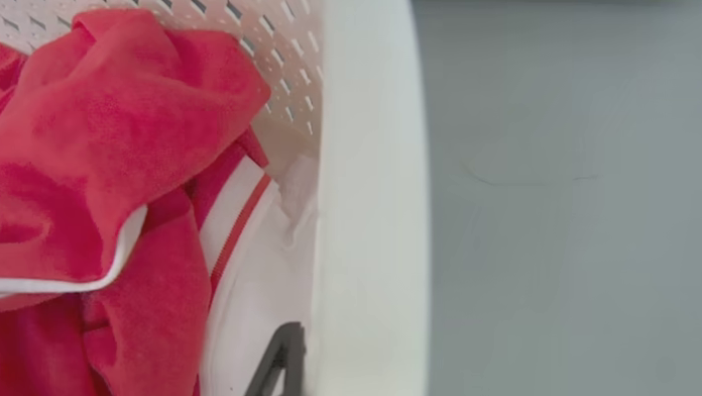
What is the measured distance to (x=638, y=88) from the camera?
1.027ft

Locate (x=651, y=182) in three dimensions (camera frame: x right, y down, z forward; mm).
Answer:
(174, -8, 299)

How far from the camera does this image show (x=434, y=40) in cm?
33.6

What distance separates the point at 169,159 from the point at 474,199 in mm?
218

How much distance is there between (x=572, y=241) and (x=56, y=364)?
0.271 metres

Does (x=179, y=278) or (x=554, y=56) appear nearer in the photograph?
(x=179, y=278)

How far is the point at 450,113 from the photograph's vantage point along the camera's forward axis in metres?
0.325

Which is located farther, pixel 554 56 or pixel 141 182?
pixel 554 56

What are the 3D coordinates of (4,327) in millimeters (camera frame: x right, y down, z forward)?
(-90, 34, 119)

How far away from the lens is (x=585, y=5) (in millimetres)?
326

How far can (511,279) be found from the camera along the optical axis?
0.967 ft

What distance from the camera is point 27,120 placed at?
12.2 centimetres

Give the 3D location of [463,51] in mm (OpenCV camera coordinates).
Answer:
(72, -93, 334)

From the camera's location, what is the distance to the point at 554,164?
0.309 m

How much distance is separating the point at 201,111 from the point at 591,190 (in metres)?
0.247

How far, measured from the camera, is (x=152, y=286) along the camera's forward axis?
13.5 cm

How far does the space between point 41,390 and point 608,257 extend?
0.942 ft

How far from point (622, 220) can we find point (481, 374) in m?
0.121

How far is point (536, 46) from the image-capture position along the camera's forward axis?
32.7 cm

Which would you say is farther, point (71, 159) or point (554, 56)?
point (554, 56)

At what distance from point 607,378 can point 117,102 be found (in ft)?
0.921
